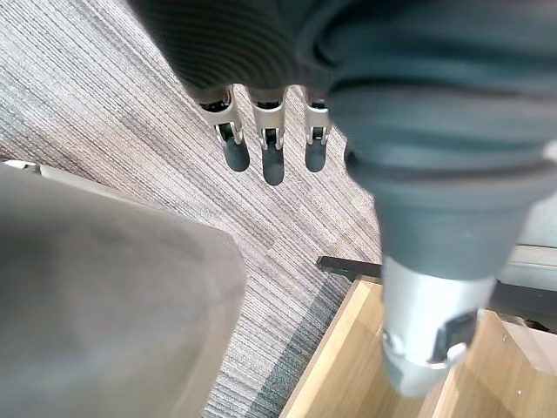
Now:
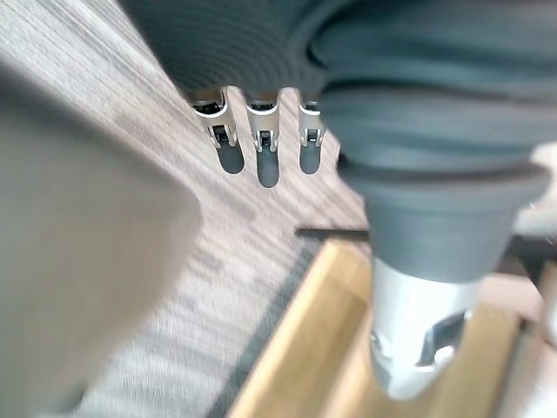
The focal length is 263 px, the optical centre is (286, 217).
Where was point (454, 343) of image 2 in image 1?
on the gripper
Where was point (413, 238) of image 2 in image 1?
on the gripper
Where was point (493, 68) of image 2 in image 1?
on the gripper
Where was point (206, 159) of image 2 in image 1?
[222, 172]
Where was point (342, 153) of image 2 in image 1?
on the gripper
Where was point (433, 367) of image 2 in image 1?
on the gripper
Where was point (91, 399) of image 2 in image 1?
out of view
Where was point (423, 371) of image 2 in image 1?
on the gripper
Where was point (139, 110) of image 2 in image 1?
[150, 110]
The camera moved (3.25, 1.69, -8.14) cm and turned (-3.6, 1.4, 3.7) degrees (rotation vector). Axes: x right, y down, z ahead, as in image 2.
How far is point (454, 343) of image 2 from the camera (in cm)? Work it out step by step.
Same point in image 1: it moves with the camera, so can't triangulate
Estimated depth ≈ 6.5 cm
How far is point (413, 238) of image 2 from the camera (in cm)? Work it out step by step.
Same point in image 1: it moves with the camera, so can't triangulate
Estimated depth ≈ 5.6 cm
